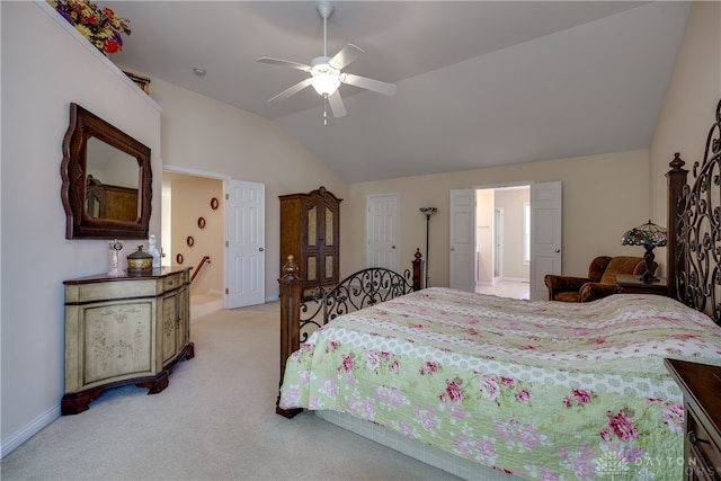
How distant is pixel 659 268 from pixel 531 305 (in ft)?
8.25

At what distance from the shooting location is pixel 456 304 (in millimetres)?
2373

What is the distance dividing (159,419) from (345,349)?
1333 millimetres

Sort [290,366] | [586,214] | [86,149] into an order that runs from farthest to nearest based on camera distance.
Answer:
[586,214] → [86,149] → [290,366]

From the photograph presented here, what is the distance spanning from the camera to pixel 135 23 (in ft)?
10.1

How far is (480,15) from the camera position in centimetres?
297

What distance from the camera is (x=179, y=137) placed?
446cm

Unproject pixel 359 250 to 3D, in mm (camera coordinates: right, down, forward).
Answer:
(-13, 229, 7414)

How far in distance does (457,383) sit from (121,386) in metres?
2.55

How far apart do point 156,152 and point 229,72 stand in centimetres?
142

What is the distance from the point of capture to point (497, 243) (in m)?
8.48

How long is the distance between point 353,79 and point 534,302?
2342 millimetres

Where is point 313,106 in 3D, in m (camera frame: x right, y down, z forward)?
(-0.75, -2.15, 5.28)

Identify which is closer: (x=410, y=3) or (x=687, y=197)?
(x=687, y=197)

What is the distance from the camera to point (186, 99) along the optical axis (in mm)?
4531

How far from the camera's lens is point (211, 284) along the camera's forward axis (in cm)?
631

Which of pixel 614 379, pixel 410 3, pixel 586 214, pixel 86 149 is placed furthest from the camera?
pixel 586 214

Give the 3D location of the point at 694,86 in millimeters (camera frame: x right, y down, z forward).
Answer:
(2581, -1193, 2541)

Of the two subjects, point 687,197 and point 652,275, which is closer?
point 687,197

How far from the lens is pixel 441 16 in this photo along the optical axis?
9.78ft

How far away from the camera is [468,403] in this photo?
4.37ft

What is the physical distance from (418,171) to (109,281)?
5398mm

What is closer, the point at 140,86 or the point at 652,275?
the point at 652,275
